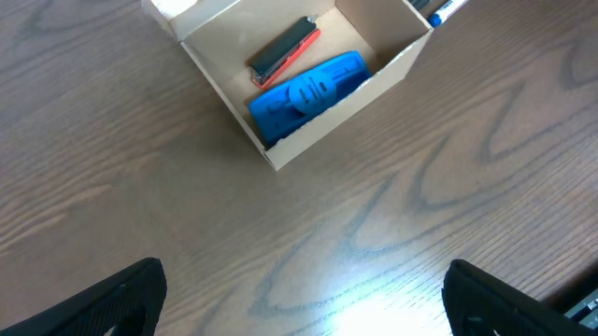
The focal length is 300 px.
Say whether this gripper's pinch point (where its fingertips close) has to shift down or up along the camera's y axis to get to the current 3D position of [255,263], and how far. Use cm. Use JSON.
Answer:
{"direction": "down", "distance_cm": 7.3}

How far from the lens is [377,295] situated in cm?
32.7

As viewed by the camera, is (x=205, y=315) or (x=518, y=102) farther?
(x=518, y=102)

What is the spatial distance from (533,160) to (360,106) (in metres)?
0.208

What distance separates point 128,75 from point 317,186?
28.2 cm

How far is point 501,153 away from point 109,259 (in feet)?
1.540

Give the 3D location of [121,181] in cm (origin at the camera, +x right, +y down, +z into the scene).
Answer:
(-21.8, 1.5, 36.4)

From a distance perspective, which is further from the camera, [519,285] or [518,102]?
[518,102]

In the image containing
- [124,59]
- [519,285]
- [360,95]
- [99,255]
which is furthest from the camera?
[124,59]

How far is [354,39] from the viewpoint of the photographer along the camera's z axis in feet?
1.245

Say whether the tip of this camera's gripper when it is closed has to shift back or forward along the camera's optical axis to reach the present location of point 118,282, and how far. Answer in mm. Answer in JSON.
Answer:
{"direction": "back", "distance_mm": 20}

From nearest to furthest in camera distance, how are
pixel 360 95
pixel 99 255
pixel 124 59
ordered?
1. pixel 360 95
2. pixel 99 255
3. pixel 124 59

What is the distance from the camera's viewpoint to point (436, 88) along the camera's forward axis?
365mm

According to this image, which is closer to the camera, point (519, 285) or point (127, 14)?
point (519, 285)

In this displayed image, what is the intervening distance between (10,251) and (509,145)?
0.599 meters

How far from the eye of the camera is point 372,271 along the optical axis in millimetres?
332

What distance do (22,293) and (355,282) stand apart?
1.249 feet

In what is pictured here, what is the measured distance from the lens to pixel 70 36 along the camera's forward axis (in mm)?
403

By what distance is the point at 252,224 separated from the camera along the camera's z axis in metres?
0.348

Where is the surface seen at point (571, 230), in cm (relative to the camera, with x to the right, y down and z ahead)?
(29.7, 6.7, 33.0)

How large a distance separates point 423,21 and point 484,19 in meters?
0.170

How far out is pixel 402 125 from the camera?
359 millimetres

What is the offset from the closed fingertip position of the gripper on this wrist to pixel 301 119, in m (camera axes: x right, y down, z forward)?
(0.001, -0.088, 0.242)

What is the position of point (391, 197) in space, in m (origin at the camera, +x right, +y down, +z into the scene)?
(0.103, 0.033, 0.345)

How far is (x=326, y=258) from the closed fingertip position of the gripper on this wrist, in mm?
252

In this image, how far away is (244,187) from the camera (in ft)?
1.167

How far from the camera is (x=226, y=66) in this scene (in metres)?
0.353
